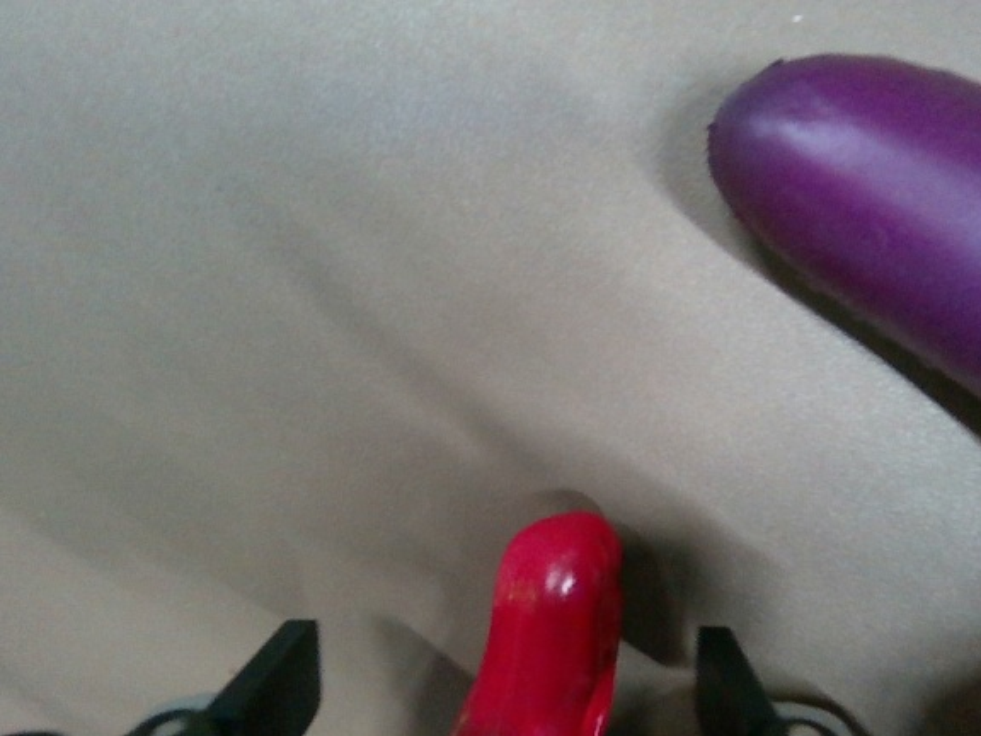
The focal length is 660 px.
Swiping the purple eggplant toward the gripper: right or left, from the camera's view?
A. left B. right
A.
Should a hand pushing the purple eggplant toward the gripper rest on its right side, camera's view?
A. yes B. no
A.
